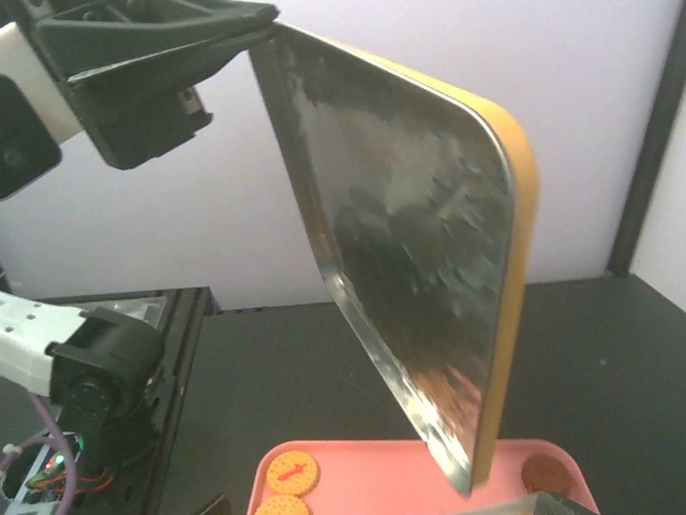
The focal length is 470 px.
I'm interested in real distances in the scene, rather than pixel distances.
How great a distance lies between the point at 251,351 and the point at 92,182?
319mm

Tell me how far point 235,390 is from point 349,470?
0.578 feet

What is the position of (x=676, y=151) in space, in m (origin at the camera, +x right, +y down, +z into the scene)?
(0.522, -0.165, 0.686)

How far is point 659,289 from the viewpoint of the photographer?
73.8 cm

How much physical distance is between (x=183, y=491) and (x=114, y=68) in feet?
1.25

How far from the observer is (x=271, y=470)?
0.44 metres

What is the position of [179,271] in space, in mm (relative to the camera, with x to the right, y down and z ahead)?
(-251, 22, 735)

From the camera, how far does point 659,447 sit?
1.493 ft

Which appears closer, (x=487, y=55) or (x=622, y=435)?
(x=622, y=435)

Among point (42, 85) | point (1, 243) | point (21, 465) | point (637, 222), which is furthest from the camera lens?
point (637, 222)

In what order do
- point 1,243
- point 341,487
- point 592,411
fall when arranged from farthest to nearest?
point 1,243 → point 592,411 → point 341,487

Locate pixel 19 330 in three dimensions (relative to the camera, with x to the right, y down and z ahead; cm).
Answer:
(-25.9, 5.9, 38.7)

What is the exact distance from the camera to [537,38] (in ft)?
2.07

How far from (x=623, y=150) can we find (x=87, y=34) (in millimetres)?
780

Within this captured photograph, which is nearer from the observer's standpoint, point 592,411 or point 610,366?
point 592,411

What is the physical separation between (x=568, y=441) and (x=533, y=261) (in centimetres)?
40.3

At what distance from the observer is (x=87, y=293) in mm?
735

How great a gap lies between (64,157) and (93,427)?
39.7 cm

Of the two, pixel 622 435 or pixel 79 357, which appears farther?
pixel 622 435

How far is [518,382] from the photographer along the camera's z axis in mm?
548

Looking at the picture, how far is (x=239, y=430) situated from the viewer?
498mm

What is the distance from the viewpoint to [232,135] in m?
0.65

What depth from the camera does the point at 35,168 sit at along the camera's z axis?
212mm
